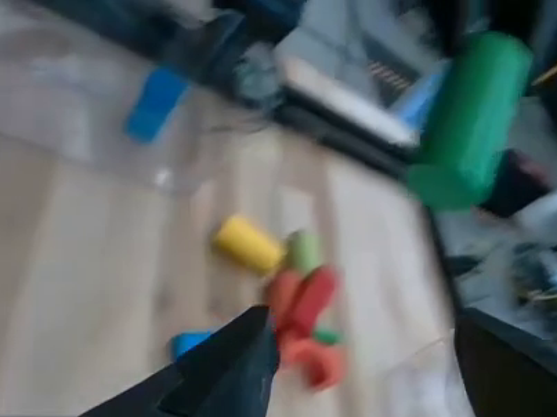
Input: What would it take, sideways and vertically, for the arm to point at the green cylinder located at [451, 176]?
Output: right by 1.2 inches; up by 1.0 inches
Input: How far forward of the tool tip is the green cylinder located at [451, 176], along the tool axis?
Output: 2.0 inches
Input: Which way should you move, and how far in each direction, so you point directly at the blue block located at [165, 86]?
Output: left by 6.1 inches; up by 2.0 inches
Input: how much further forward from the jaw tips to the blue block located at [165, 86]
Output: 12.7 inches
